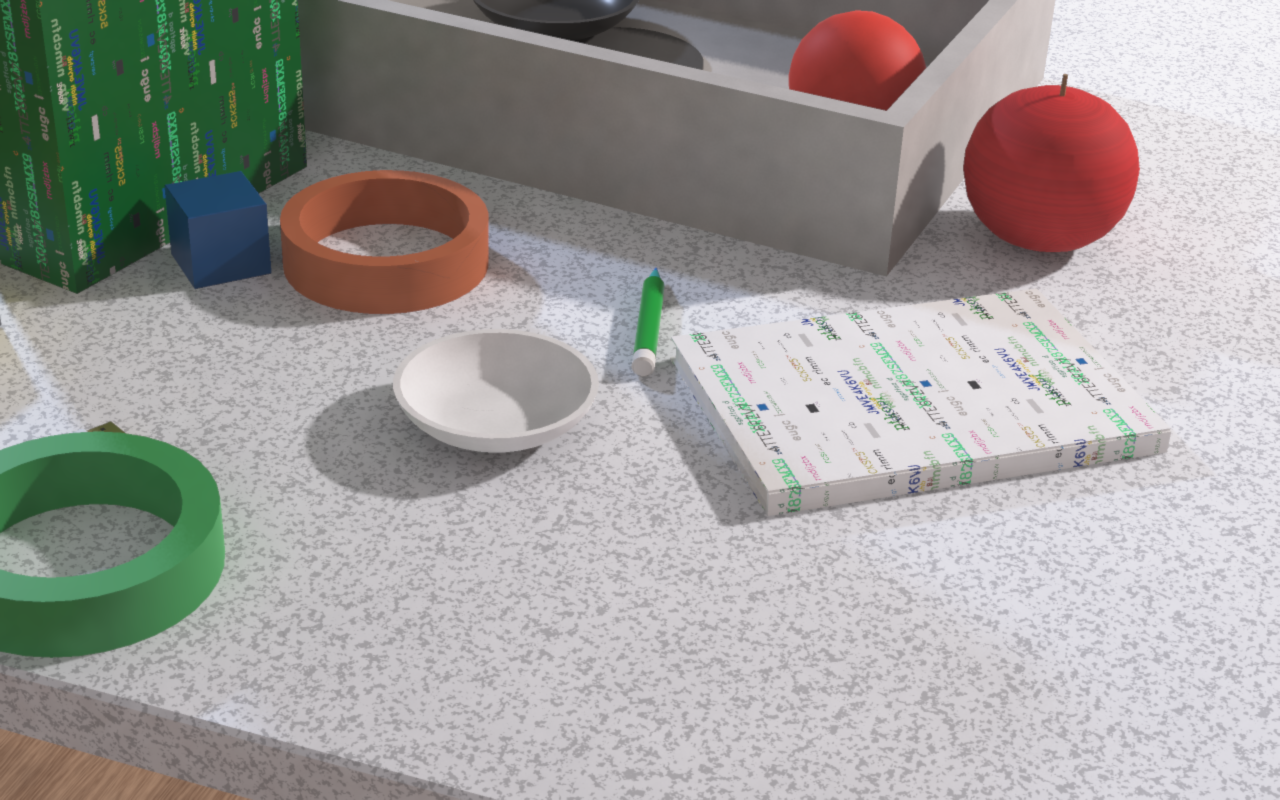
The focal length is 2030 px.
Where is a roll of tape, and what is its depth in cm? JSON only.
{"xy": [384, 274], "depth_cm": 87.7}
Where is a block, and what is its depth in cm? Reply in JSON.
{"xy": [218, 229], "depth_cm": 89.0}
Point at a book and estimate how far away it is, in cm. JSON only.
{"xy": [912, 400], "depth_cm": 82.3}
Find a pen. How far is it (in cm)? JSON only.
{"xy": [648, 325], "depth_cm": 86.9}
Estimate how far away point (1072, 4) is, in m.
1.23
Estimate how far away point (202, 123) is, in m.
0.93
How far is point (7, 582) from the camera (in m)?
0.68
